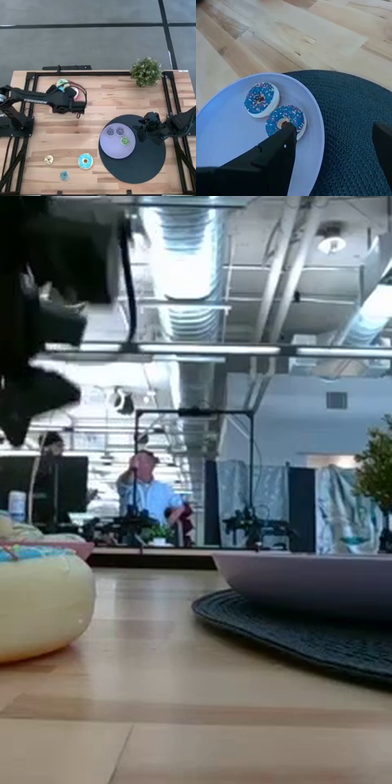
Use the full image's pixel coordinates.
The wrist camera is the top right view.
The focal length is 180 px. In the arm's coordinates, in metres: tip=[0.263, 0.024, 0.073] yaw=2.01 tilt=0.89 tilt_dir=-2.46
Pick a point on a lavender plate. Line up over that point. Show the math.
Lavender plate: at (219, 142)
Where the gripper would land: (351, 155)
Offset right in the picture ≈ -0.172 m
Offset up in the picture ≈ 0.024 m
Picture right, in the arm's axes = (cos(yaw), sin(yaw)) = (cos(2.01), sin(2.01)) = (-0.425, 0.905)
Picture up, in the arm's axes = (-sin(yaw), cos(yaw)) = (-0.905, -0.425)
Move = offset right · picture right + offset up · picture up = -0.172 · (-0.425, 0.905) + 0.024 · (-0.905, -0.425) = (0.051, -0.166) m
New position = tip + move = (0.263, 0.024) + (0.051, -0.166) = (0.314, -0.142) m
Length of the move = √(0.051² + (-0.166)²) = 0.174 m
Lined up already (within 0.02 m)? 0.174 ≥ 0.02, so no
